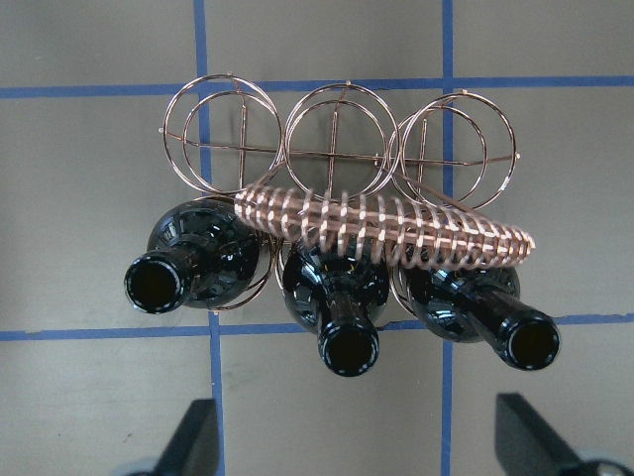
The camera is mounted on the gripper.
Operator: Ranking the surface at x=124, y=303 and the surface at x=196, y=281 by distance from the camera, which comes out farther? Answer in JSON.
Robot: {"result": "surface at x=124, y=303"}
Operator: How far does the surface at x=124, y=303 sit from the surface at x=196, y=281 (mm)? Answer in JSON.
Robot: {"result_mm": 281}
Operator: i need the depth for the surface at x=48, y=88
I need it in mm. Answer in JSON.
Robot: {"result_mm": 435}
Operator: What's the length of the vector from the surface at x=296, y=47 to the surface at x=7, y=315 (mm)? Answer in JSON.
Robot: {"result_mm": 392}
Operator: In this picture, how far from the camera is the surface at x=7, y=315 (mm)? Answer in JSON.
Robot: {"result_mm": 458}
Operator: Determine whether the surface at x=61, y=400 is located at a distance greater than 900 millimetres from the camera. Answer in JSON.
Robot: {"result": false}
Operator: depth from camera for the surface at x=296, y=47
I need it in mm. Answer in JSON.
Robot: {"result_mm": 436}
